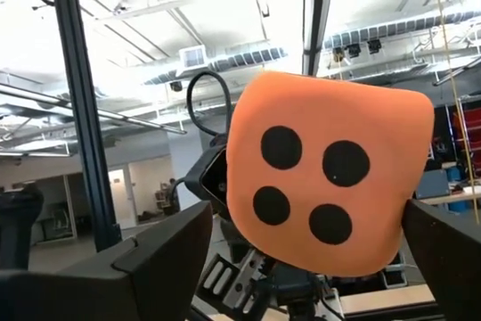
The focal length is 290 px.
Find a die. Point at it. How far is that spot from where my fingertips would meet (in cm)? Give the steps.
Where the fingertips would meet: at (306, 211), depth ≈ 10.9 cm
Die: at (329, 141), depth ≈ 10.3 cm
Forward = object depth - fingertip depth = 10.3 - 10.9 = -0.6 cm
Right of the fingertips ≈ 0.8 cm
Down from the fingertips ≈ -2.6 cm
Total distance = √(forward² + right² + down²) = √((-0.6)² + 0.8² + (-2.6)²) = 2.8 cm
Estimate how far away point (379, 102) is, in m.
0.098
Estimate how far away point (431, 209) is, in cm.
9.1
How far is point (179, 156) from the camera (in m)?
5.160
